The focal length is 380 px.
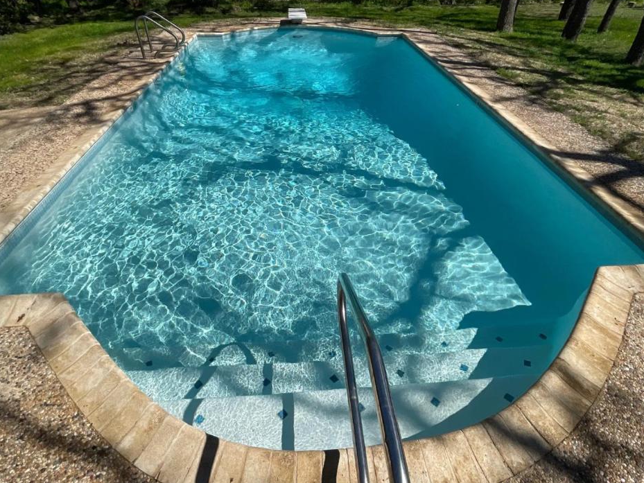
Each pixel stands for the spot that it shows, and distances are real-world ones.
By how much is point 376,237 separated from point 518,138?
295 centimetres

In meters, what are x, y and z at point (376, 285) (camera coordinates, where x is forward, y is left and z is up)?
(4.67, -0.66, -0.54)

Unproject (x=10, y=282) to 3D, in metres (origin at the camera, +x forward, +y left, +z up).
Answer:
(4.23, 3.37, -0.44)

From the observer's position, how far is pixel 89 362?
283 cm

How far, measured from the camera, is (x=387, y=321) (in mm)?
4260

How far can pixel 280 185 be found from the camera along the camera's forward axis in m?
6.30

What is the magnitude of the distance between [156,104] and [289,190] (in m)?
4.36

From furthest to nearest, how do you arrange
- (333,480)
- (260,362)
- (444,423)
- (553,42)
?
(553,42) → (260,362) → (444,423) → (333,480)

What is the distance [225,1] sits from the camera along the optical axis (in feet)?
57.9

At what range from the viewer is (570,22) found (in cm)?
1104

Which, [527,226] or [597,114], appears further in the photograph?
[597,114]

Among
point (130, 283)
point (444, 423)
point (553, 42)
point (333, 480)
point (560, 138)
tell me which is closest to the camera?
point (333, 480)

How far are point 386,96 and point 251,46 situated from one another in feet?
18.1

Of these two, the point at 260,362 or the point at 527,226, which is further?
the point at 527,226

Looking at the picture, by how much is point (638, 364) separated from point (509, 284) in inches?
75.6

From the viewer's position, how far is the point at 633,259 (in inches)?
158

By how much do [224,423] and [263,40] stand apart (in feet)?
42.0

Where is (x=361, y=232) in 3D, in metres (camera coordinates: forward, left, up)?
(5.42, -0.56, 0.13)

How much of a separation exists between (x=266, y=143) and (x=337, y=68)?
5.23 metres

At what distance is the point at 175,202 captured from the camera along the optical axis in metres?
5.92

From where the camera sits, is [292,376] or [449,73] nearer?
[292,376]

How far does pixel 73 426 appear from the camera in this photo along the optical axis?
2450 mm

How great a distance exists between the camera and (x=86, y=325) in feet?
13.8
